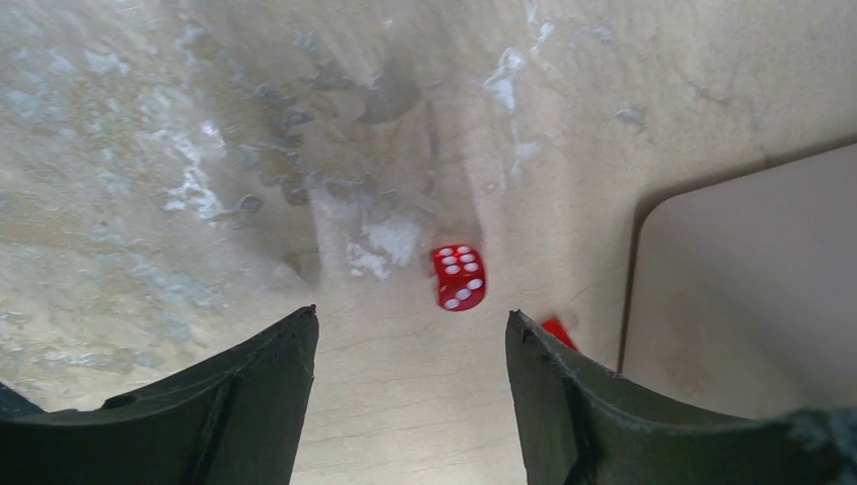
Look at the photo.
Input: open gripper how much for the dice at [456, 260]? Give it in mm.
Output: 18 mm
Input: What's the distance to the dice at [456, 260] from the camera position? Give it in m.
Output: It's about 0.154 m away.
